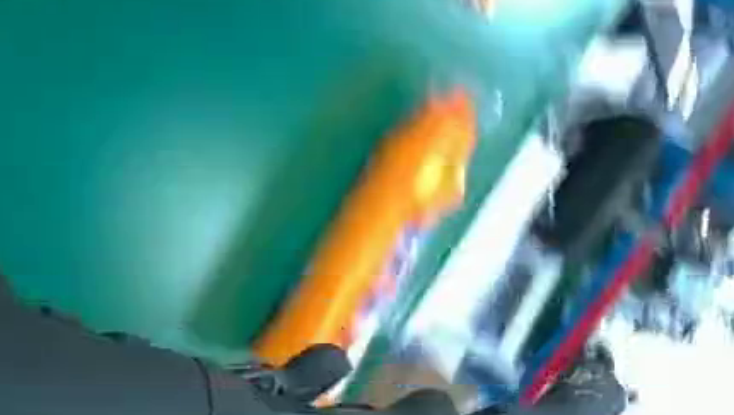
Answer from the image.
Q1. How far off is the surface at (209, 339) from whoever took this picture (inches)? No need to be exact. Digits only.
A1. 22

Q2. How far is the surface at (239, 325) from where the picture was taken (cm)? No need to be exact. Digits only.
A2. 58

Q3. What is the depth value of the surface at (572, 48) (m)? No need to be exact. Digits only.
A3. 0.83

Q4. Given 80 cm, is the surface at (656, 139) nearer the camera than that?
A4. no

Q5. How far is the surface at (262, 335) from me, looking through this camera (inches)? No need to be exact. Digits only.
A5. 24

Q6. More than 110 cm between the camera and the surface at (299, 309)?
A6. no

